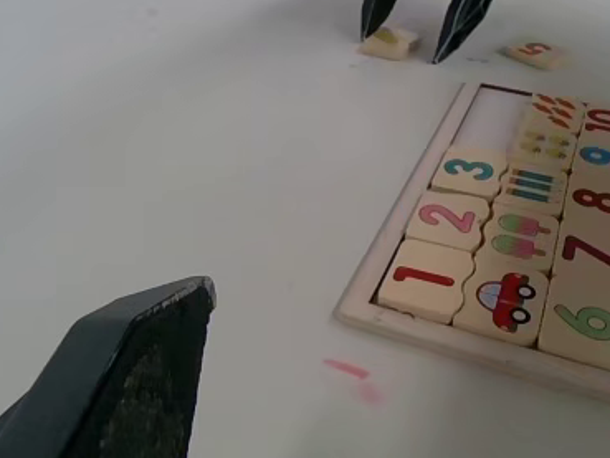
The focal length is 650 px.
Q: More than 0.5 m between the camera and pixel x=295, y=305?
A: Nope.
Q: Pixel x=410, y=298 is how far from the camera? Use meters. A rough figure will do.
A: 0.22 m from the camera.
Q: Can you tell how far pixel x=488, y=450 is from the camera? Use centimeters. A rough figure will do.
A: Roughly 18 cm from the viewpoint.
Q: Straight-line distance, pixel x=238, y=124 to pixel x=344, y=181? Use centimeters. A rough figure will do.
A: Estimated: 7 cm.
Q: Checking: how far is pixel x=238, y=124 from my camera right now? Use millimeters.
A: Close to 323 mm.
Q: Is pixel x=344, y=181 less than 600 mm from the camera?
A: Yep.
